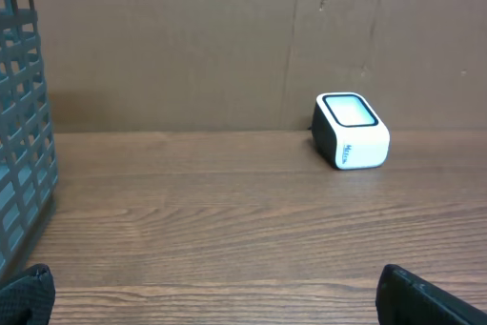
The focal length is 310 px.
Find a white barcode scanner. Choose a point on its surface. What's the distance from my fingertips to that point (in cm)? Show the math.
Where the fingertips would meet: at (206, 281), depth ≈ 9.5 cm
White barcode scanner: at (352, 137), depth ≈ 46.0 cm
Forward = object depth − fingertip depth = 46.0 − 9.5 = 36.5 cm
Right of the fingertips ≈ 21.3 cm
Down from the fingertips ≈ -8.5 cm
Distance = √(forward² + right² + down²) = √(36.5² + 21.3² + (-8.5)²) = 43.1 cm
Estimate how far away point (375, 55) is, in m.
0.557
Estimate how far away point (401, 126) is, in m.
0.627
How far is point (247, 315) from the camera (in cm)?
26.9
